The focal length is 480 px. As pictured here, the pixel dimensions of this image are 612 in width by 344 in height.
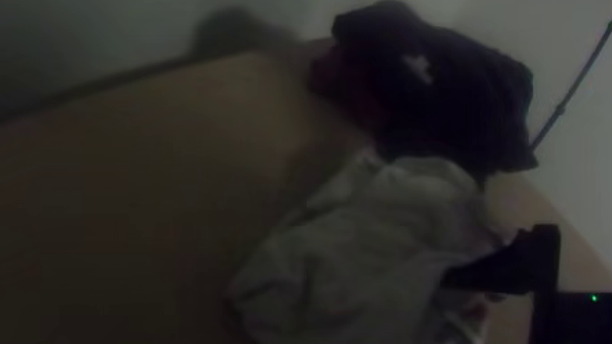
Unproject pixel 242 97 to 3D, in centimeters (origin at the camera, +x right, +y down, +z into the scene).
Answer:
(-7.4, -9.0, 57.9)

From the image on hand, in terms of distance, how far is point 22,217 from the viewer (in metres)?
0.33

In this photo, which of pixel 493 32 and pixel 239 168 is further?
pixel 493 32

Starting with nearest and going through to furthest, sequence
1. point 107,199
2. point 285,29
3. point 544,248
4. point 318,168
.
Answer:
point 544,248, point 107,199, point 318,168, point 285,29

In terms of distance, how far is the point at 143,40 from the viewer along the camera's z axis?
661 millimetres

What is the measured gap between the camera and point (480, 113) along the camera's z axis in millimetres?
582

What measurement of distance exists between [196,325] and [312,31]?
0.85 meters

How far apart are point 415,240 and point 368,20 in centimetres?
29.5

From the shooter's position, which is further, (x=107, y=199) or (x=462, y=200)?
(x=462, y=200)

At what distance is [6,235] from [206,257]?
0.16 meters

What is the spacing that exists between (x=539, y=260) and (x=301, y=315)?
19.6 cm

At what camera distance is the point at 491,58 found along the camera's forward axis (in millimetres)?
678

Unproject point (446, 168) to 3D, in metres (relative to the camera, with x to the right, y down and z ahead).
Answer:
(0.140, -0.007, 0.460)

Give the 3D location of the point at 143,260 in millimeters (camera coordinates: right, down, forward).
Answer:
(-125, 68, 350)

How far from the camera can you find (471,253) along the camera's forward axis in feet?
1.42

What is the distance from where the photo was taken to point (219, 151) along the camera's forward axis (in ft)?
1.59

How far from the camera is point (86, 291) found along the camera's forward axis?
308 millimetres

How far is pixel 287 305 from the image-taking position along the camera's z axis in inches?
14.78

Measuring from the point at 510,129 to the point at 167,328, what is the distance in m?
0.50

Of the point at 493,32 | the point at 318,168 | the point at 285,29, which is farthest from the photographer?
the point at 493,32

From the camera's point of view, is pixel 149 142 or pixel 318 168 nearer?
pixel 149 142

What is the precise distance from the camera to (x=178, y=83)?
55.0 cm

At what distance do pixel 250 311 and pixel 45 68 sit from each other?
0.42 m
